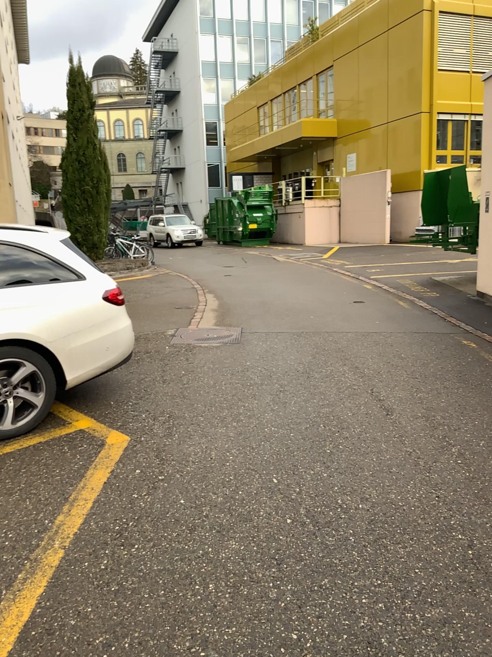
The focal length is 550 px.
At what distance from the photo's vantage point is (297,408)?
4227mm

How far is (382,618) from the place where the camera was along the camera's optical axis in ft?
6.90

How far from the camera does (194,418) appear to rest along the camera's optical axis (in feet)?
13.3

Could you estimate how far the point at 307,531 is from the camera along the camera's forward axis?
266 cm

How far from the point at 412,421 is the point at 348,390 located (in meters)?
0.75

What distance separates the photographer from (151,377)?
4.88 m

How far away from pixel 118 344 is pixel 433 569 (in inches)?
112

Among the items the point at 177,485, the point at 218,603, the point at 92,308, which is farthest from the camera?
the point at 92,308

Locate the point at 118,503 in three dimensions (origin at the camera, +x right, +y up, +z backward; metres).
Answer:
(-0.68, -0.97, -2.92)

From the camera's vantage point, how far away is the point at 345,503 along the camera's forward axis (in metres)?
2.90

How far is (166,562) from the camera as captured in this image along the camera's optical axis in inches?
96.2

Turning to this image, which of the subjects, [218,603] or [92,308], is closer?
[218,603]

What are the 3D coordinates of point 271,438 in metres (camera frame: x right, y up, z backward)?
(0.18, -0.79, -3.71)

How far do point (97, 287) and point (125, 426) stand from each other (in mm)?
1065

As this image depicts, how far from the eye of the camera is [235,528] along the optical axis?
8.82ft

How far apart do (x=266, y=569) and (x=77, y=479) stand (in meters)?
1.33

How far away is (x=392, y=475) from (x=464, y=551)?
0.73 metres

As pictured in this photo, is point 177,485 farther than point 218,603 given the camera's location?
Yes

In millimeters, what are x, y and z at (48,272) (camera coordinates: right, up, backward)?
(-1498, 375, -4180)

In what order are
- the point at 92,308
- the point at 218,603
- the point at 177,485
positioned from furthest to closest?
the point at 92,308 → the point at 177,485 → the point at 218,603

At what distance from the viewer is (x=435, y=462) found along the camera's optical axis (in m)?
3.34

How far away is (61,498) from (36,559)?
0.53m
